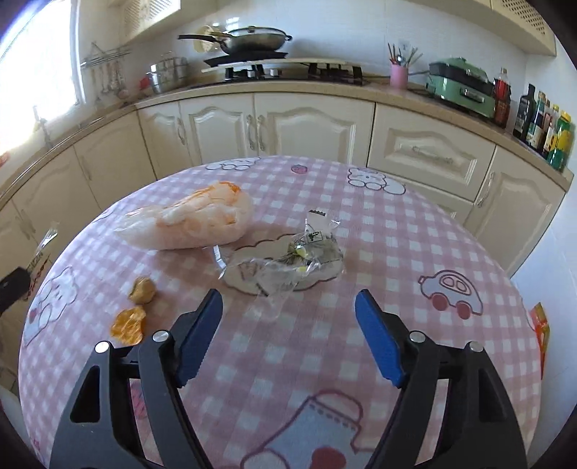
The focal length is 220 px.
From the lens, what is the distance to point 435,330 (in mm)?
127

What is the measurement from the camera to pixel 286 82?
583 millimetres

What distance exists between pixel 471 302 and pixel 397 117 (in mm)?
572

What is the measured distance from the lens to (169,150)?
3.312ft

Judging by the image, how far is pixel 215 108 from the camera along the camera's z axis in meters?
0.741

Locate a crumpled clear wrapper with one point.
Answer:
(289,263)

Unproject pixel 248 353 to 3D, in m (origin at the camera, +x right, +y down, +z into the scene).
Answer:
(-0.025, 0.075, 0.127)

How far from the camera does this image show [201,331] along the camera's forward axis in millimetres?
83

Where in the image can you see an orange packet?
[538, 328]

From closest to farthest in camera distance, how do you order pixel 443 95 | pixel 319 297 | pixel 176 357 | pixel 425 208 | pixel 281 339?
pixel 176 357 < pixel 281 339 < pixel 319 297 < pixel 425 208 < pixel 443 95

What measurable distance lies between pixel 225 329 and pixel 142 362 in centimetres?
8.7

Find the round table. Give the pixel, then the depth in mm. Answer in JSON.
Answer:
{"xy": [414, 234], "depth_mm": 198}

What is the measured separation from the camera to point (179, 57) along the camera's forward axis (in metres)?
0.994

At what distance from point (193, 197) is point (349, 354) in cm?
16.7

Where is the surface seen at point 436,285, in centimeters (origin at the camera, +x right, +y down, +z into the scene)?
(12.6, 4.2, 15.4)

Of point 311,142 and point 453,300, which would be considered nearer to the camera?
point 453,300

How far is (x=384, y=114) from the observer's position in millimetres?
532

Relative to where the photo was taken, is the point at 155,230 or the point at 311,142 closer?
the point at 155,230

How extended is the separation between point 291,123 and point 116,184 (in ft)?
3.339

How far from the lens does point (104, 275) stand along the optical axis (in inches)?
6.56

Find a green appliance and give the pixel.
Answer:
[461,86]
